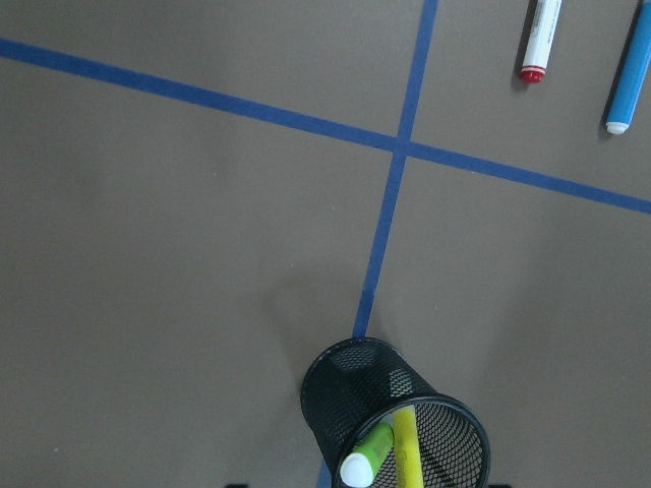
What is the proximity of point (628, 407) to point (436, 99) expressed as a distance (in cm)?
31.7

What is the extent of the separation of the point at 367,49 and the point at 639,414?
0.387m

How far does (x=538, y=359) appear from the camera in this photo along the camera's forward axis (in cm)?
37.4

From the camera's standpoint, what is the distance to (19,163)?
0.870ft

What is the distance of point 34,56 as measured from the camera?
259 millimetres

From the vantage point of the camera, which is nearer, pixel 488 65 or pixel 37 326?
pixel 37 326

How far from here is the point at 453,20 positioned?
0.315m

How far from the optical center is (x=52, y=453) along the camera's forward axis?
0.294 m

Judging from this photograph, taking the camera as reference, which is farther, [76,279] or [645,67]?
[645,67]

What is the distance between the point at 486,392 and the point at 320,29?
0.292 m

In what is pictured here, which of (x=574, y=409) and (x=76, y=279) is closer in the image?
(x=76, y=279)

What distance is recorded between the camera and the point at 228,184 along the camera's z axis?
295 mm

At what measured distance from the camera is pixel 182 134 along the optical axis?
0.932ft

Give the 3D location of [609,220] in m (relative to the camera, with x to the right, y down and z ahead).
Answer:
(0.225, -0.018, 0.371)

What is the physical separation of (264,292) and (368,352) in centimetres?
8.0

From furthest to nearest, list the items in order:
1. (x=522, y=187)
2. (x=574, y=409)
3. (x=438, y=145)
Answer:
1. (x=574, y=409)
2. (x=522, y=187)
3. (x=438, y=145)

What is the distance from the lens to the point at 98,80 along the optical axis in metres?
0.269

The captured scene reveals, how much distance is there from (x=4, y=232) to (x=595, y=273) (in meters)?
0.415

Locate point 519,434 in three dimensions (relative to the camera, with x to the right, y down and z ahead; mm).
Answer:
(157, 157, 381)

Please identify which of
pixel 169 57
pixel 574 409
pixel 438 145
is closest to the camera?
pixel 169 57

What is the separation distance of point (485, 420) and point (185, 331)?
24.2cm

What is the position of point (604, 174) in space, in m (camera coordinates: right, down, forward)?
(0.216, -0.053, 0.363)

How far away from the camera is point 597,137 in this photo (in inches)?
14.03
